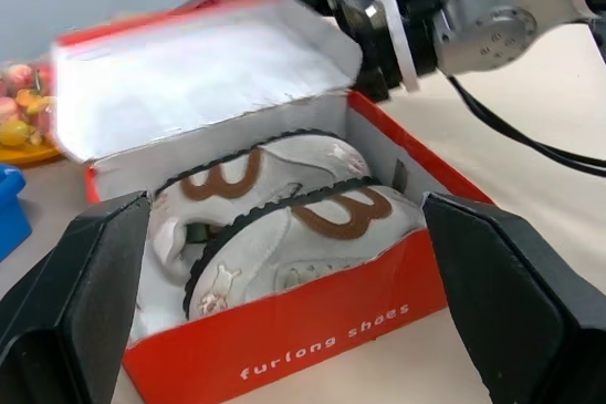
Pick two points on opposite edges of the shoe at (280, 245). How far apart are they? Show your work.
Real size: about 13.4 cm
Opposite edges: (191, 276), (410, 201)
Size in the image = sqrt((410 - 191)^2 + (276 - 201)^2) = 231 px
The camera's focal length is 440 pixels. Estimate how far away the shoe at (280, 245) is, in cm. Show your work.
Distance from the camera = focal length * real size / size in the image = 440 * 13.4 / 231 = 25.5 cm
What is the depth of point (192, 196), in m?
0.283
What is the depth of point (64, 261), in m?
0.069
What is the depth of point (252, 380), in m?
0.224
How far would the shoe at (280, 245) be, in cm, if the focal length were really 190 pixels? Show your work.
Distance from the camera = focal length * real size / size in the image = 190 * 13.4 / 231 = 11.0 cm
